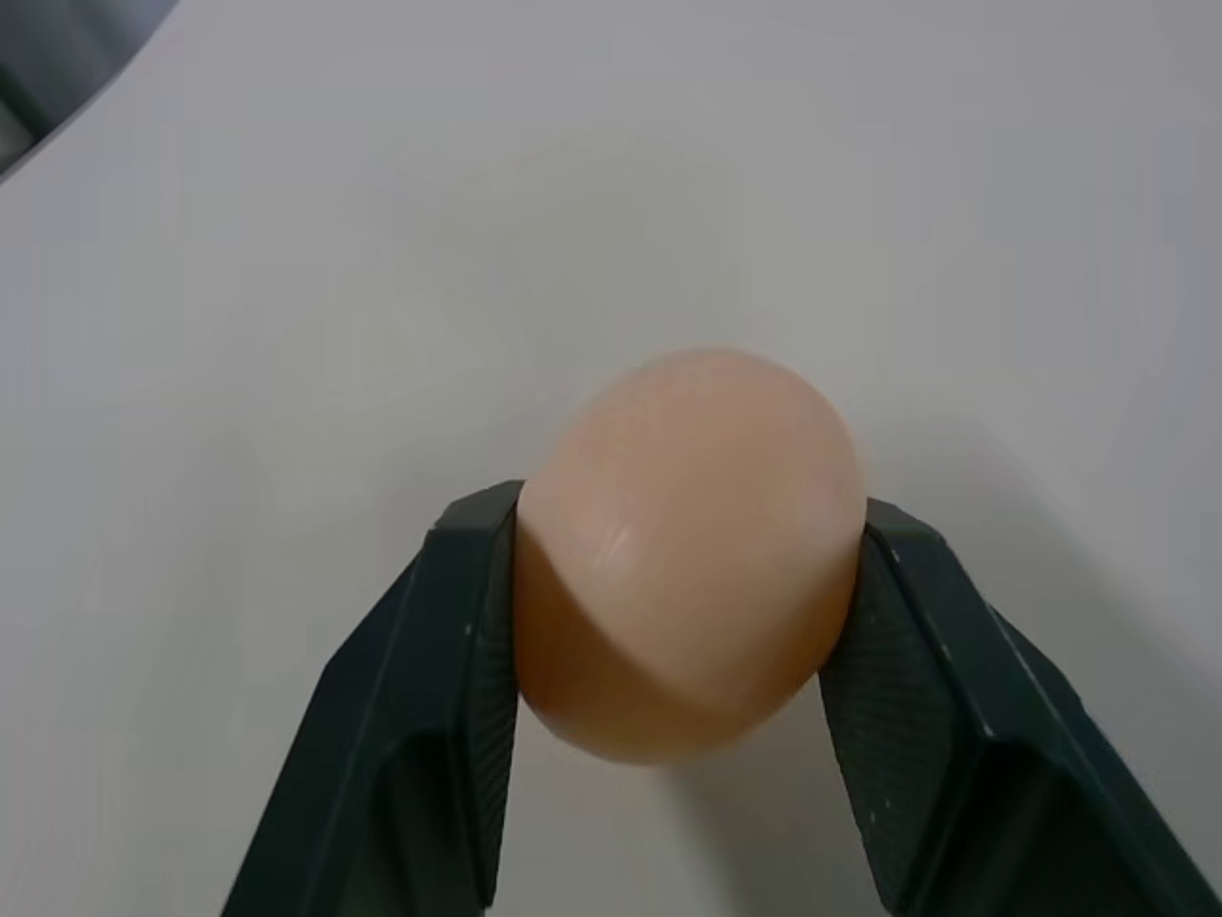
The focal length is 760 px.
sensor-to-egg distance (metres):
0.07
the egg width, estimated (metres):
0.04
